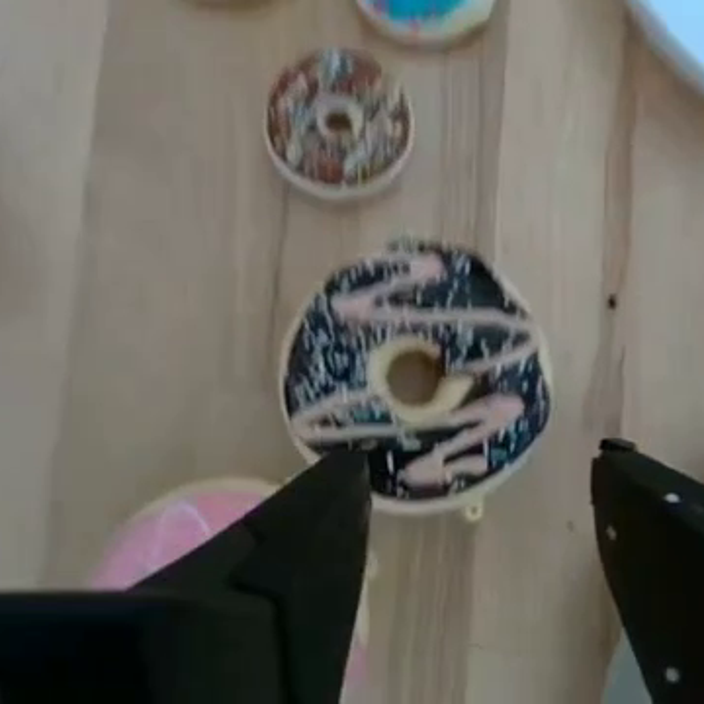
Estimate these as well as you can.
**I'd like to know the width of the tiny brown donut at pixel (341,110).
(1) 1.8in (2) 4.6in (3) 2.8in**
1

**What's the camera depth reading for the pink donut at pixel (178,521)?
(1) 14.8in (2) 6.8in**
2

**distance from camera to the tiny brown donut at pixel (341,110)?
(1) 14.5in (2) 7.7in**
2

